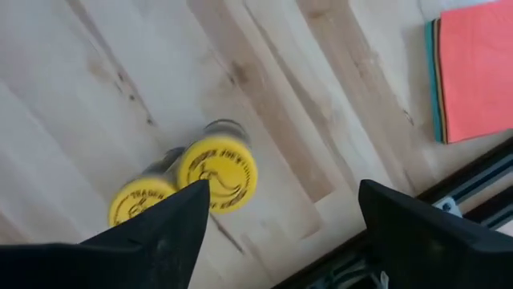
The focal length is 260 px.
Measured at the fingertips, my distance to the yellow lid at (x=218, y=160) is 5.8 centimetres.
